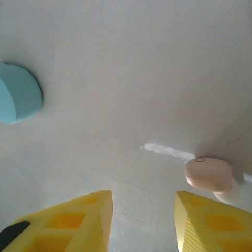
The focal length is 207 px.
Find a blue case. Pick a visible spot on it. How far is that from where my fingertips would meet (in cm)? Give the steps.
Where the fingertips would meet: at (143, 200), depth ≈ 9.4 cm
Blue case: at (8, 98), depth ≈ 13.0 cm
Forward = object depth − fingertip depth = 13.0 − 9.4 = 3.6 cm
Right of the fingertips ≈ -8.6 cm
Down from the fingertips ≈ -5.2 cm
Straight-line distance = √(forward² + right² + down²) = √(3.6² + (-8.6)² + (-5.2)²) = 10.7 cm
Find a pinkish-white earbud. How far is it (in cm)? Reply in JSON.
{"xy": [209, 173], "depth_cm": 9.3}
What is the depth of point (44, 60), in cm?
13.5
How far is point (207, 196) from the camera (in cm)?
11.0
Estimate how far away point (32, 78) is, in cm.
14.4
